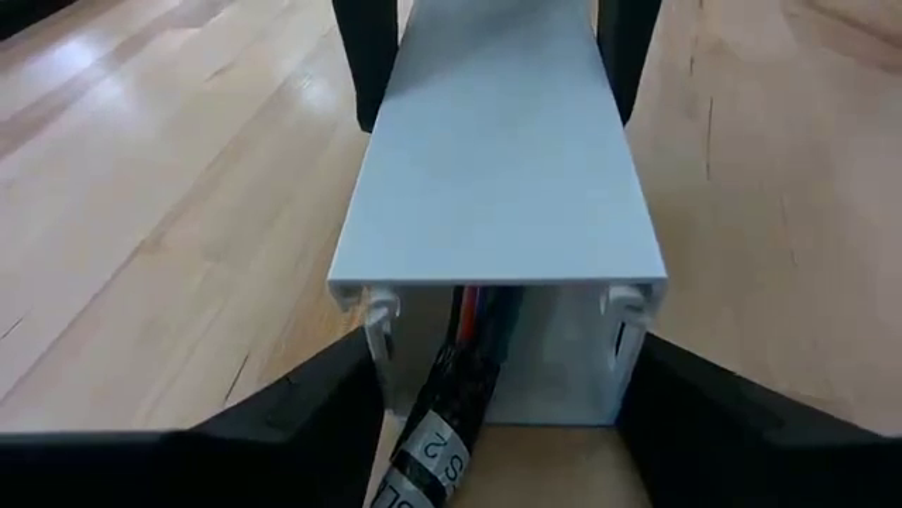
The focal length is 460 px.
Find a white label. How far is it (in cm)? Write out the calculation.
Pixel: (433, 445)
Opposite edges: (417, 428), (461, 474)
Apparent size = sqrt((461 - 417)**2 + (474 - 428)**2) = 64 px
Actual size ~ 1.4 cm
Depth = focal length * actual size / apparent size = 460 * 1.4 / 64 = 10.1 cm
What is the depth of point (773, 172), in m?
0.159
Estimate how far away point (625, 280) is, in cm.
6.5
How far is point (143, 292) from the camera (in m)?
0.152
